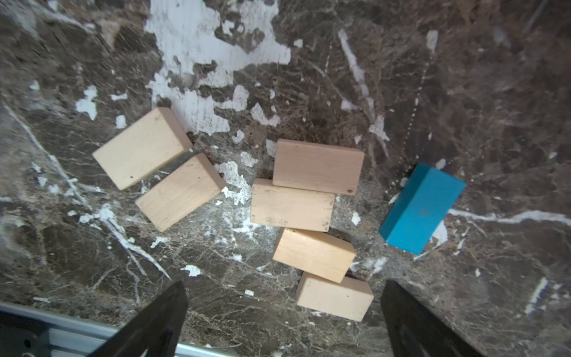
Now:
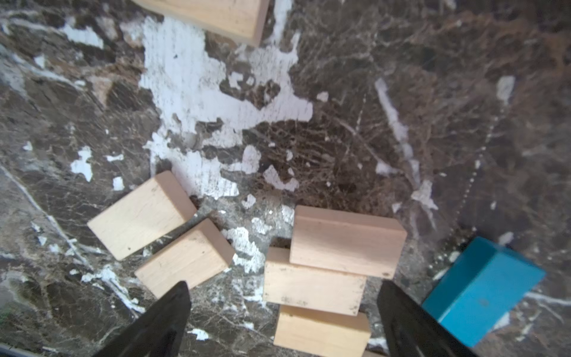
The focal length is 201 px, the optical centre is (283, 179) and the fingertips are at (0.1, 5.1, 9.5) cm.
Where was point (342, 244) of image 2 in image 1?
[315, 165]
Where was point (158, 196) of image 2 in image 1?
[160, 124]
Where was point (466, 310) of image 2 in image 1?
[410, 220]
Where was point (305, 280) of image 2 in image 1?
[285, 200]
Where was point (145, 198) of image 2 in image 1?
[149, 126]
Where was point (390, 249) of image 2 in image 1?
[352, 168]
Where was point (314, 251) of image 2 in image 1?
[292, 172]
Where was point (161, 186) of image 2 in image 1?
[163, 115]
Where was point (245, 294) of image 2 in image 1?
[234, 227]
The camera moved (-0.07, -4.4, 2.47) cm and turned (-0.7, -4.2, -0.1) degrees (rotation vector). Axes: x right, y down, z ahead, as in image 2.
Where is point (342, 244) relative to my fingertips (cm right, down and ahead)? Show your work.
In image 1: (315, 165)
Lens distortion: small
Corrected for the turn = (315, 165) rotated by (0.7, 4.2, 0.1) degrees = (330, 162)
Parallax in y = 162 - 244 = -82 px
Pixels from centre = 162 - 179 = -17 px
Depth = (focal length · move down - pixels from centre · move ahead) / parallax = (201 · (-4.4) - (-17) · 2.47) / (-82) = (-884.4 - (-41.99)) / (-82) = -842.41 / (-82) = 10.3 cm
Right of the camera ≈ 3.0 cm
Down from the camera ≈ 3.1 cm
From the fingertips = (right, down, depth) - fingertips = (3.0, 3.1, 10.3) - (0.1, 5.1, 9.5) = (2.9, -2.0, 0.8) cm
Between the fingers? no
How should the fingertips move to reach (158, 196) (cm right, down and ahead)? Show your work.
In image 1: (160, 124)
Lens distortion: small, but non-square pixels can throw off triangulation
Estimated depth ≈ 11.2 cm
Right of the camera = (x - centre x) · depth / focal length = (158 - 283) · 11.2 / 201 = -7.0 cm
Down from the camera = (y - centre y) · depth / focal length = (196 - 179) · 11.2 / 201 = 0.9 cm
From the fingertips = (right, down, depth) - fingertips = (-7.0, 0.9, 11.2) - (0.1, 5.1, 9.5) = (-7.1, -4.2, 1.7) cm
Between the fingers? no
